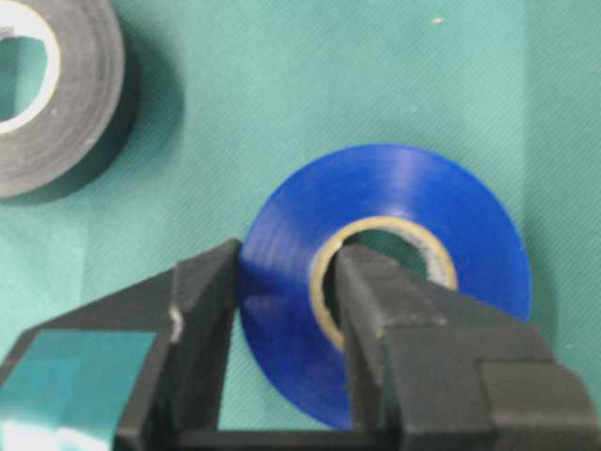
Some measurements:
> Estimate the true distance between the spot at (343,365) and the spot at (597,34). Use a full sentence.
The 3D distance between the spot at (343,365) and the spot at (597,34) comes to 12.5 cm.
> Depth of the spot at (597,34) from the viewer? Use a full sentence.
Relative to the camera, the spot at (597,34) sits at a depth of 18.0 cm.
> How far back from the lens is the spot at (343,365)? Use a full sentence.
Relative to the camera, the spot at (343,365) sits at a depth of 14.2 cm.
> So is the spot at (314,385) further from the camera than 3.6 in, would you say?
Yes
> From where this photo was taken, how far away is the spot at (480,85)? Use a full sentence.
The camera sees the spot at (480,85) at a depth of 17.9 cm.
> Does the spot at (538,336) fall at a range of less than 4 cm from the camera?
No
